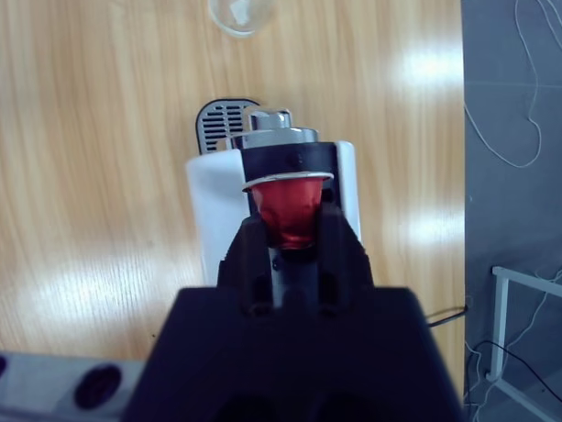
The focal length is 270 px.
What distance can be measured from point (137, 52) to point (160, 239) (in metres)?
0.203

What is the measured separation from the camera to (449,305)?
0.455 metres

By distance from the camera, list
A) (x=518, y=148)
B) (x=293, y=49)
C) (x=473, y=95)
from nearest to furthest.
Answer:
(x=293, y=49), (x=473, y=95), (x=518, y=148)

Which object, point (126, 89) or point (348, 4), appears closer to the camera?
point (126, 89)

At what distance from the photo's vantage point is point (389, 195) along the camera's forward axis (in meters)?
0.403

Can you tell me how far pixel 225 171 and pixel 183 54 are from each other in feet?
0.821

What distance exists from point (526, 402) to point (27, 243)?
2.188 meters

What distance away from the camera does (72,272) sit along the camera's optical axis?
0.990ft

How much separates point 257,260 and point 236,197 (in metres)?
0.058

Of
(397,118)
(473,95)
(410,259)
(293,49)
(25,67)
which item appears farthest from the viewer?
(473,95)

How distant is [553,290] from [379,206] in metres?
1.435

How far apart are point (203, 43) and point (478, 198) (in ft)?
5.160

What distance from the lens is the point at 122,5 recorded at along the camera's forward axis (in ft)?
0.963

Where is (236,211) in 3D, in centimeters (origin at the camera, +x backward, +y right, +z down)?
(-13.5, -2.2, 0.0)

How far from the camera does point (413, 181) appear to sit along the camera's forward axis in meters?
0.413

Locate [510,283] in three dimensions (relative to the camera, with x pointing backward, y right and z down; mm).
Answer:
(-1555, 1390, 435)

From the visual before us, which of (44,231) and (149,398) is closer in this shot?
(149,398)

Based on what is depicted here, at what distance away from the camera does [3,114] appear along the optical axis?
0.896ft

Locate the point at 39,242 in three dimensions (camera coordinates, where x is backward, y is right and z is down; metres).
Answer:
(-0.291, -0.252, 0.033)

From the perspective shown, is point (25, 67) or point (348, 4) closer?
point (25, 67)

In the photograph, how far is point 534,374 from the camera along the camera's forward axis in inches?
68.52

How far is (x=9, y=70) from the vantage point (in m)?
0.271

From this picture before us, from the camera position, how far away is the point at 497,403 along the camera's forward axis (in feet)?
5.314
